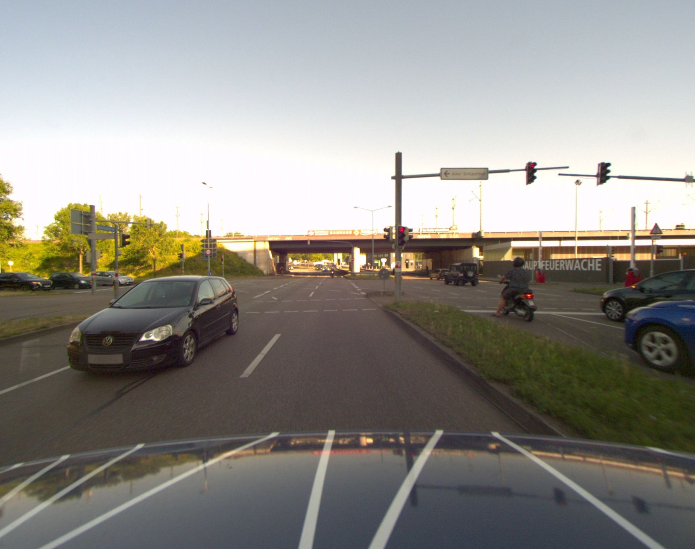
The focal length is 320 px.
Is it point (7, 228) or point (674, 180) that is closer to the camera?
point (674, 180)

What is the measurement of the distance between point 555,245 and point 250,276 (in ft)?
143

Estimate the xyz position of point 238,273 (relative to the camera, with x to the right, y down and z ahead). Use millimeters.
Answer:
(-16917, -230, 48353)

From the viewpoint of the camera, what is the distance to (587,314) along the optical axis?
11125mm

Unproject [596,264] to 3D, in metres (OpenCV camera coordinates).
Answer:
(22.54, -0.89, 30.08)

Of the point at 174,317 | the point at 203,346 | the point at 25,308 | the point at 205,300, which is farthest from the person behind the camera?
the point at 25,308

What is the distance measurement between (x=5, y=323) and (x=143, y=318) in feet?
29.2

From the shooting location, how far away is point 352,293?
19.3 metres

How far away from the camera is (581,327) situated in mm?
8562

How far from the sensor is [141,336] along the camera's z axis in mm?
4447

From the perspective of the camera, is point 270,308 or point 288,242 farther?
point 288,242

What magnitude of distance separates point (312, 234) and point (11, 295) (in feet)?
130

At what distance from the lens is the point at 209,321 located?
5893mm

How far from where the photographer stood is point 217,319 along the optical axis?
6257 millimetres

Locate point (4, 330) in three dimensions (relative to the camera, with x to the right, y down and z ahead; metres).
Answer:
(-9.53, 1.54, 8.37)

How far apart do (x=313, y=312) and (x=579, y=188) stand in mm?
44368

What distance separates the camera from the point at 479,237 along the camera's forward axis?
174 ft

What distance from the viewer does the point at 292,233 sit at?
5508cm

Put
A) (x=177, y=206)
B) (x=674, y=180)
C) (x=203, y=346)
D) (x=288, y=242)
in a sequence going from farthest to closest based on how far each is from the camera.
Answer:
(x=177, y=206), (x=288, y=242), (x=674, y=180), (x=203, y=346)

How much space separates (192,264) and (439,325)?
49.0 meters

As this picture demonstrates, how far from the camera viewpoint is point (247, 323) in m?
9.59

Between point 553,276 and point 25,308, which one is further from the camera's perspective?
point 553,276

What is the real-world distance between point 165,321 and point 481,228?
54.1 meters
